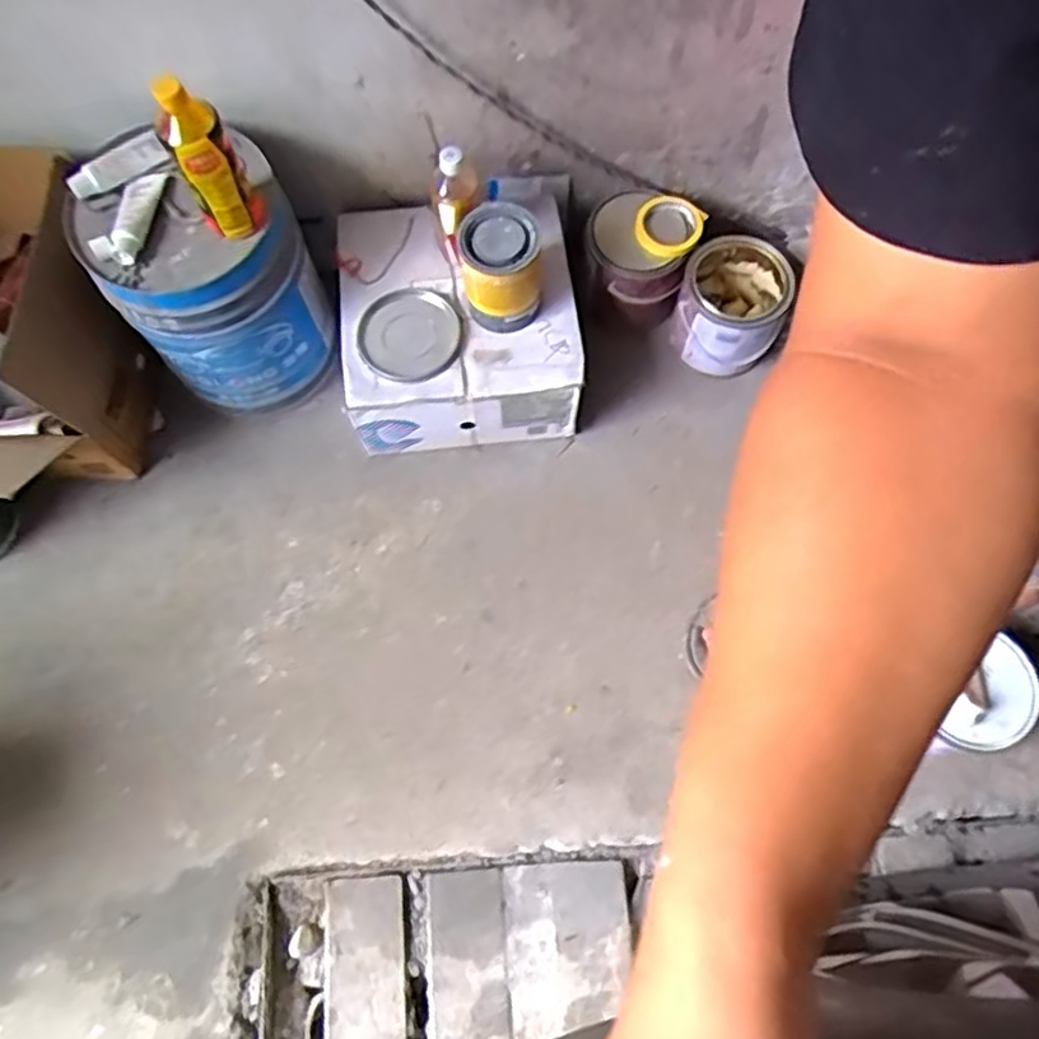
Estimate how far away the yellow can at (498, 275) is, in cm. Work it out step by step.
Edge pixels: (496, 200), (503, 332)
Actual size ≈ 18.1 cm
Apparent size = √((503 - 496)² + (332 - 200)²) = 132 px
Focal length ≈ 770 px
Distance = focal length · actual size / apparent size = 770 · 18.1 / 132 = 105.6 cm
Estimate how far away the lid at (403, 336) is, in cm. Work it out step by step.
Edge pixels: (356, 336), (463, 336)
Actual size ≈ 15.5 cm
Apparent size = 463 - 356 = 107 px
Distance = focal length · actual size / apparent size = 770 · 15.5 / 107 = 111.5 cm
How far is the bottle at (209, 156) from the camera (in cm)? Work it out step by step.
Edge pixels: (164, 75), (244, 237)
Actual size ≈ 20.0 cm
Apparent size = √((244 - 164)² + (237 - 75)²) = 181 px
Distance = focal length · actual size / apparent size = 770 · 20.0 / 181 = 85.1 cm
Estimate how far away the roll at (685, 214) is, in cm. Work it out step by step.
Edge pixels: (633, 227), (704, 227)
Actual size ≈ 10.8 cm
Apparent size = 704 - 633 = 71 px
Distance = focal length · actual size / apparent size = 770 · 10.8 / 71 = 117.1 cm
